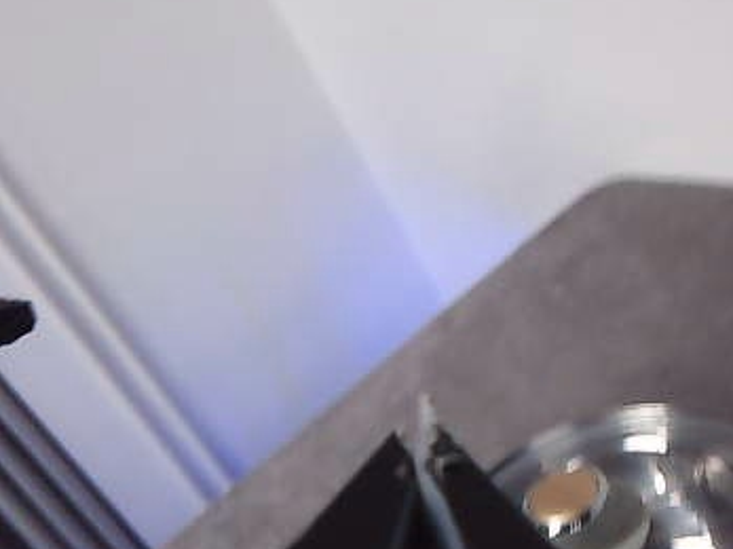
1. How far away does point (286, 324) sit from the point where this was shot?
a: 1.7 m
b: 2.6 m
c: 6.3 m
d: 4.1 m
a
2. Judging from the image, how far is point (286, 324) from point (366, 34)?
a: 1.1 m
b: 0.6 m
b
3. How far would I have to move to get from point (246, 391) to point (51, 438) in a straight line?
a: 0.3 m
b: 0.6 m
a
4. closest to cam between point (79, 64) and point (628, 520)?
a: point (628, 520)
b: point (79, 64)
a
5. Point (246, 391) — depth?
a: 1.1 m
b: 1.7 m
c: 2.6 m
d: 0.8 m
b
